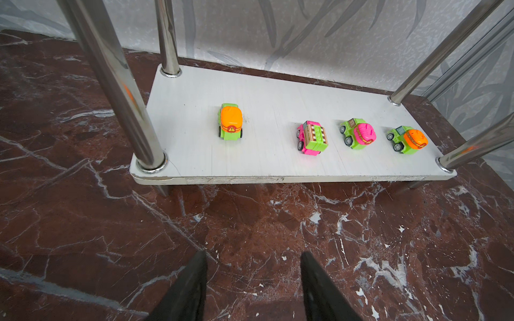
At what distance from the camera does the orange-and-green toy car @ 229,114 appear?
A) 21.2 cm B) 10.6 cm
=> A
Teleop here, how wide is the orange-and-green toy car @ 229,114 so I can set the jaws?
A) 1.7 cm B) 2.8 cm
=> B
